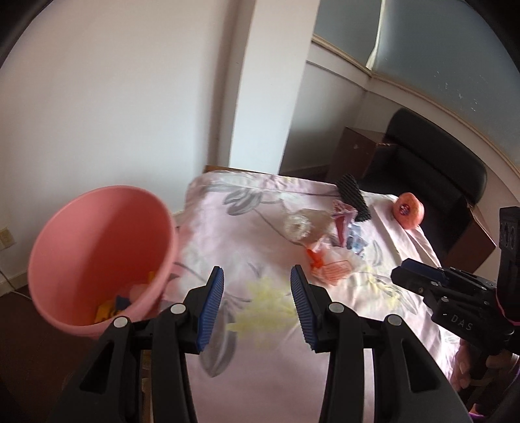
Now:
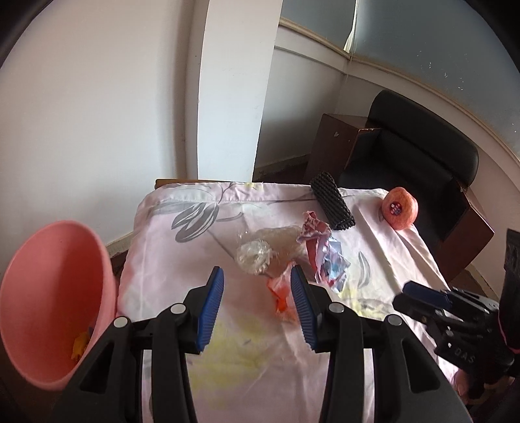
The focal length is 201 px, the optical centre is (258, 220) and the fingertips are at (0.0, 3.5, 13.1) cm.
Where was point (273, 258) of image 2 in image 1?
[311, 230]
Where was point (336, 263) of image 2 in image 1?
[356, 242]
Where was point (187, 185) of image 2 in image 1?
[235, 172]
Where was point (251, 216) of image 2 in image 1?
[288, 202]
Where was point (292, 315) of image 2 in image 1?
[326, 272]
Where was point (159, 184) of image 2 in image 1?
[209, 169]
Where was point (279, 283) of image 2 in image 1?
[317, 247]
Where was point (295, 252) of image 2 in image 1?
[326, 229]
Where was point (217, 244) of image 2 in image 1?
[263, 219]
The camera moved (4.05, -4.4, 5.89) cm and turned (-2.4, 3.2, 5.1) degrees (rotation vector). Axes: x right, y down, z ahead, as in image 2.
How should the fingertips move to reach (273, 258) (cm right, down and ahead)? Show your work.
Same point in image 1: (311, 230)
Lens distortion: small
Corrected for the turn = (311, 230) rotated by (2.4, -3.2, -5.1) degrees = (299, 217)
Shift in y = 217 − 258 = -41 px
Pixels from centre = 217 − 220 = -3 px
Depth = (focal length × move down − pixels from centre × move ahead) ÷ shift = (201 × (-4.4) − (-3) × 5.89) ÷ (-41) = (-884.4 − (-17.67)) ÷ (-41) = -866.73 ÷ (-41) = 21.1 cm
Right of the camera = (x − centre x) × depth ÷ focal length = (273 − 258) × 21.1 ÷ 201 = 1.6 cm
Down from the camera = (y − centre y) × depth ÷ focal length = (258 − 220) × 21.1 ÷ 201 = 4.0 cm
Offset = (right, down, depth) − fingertips = (1.6, 4.0, 21.1) − (0.0, 3.5, 13.1) = (1.6, 0.5, 8.0) cm
Is that point where the fingertips would close? no
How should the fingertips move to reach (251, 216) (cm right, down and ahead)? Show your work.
Same point in image 1: (288, 202)
Lens distortion: small
Corrected for the turn = (288, 202) rotated by (2.4, -3.2, -5.1) degrees = (275, 192)
Shift in x = 275 − 251 = 24 px
Pixels from centre = 275 − 258 = 17 px
Depth = (focal length × move right − pixels from centre × move ahead) ÷ shift = (201 × 4.05 − 17 × 5.89) ÷ 24 = (814.05 − 100.13) ÷ 24 = 713.92 ÷ 24 = 29.7 cm
Right of the camera ≈ -1.2 cm
Down from the camera ≈ -0.7 cm
Offset = (right, down, depth) − fingertips = (-1.2, -0.7, 29.7) − (0.0, 3.5, 13.1) = (-1.2, -4.2, 16.6) cm
Is that point where the fingertips would close? no
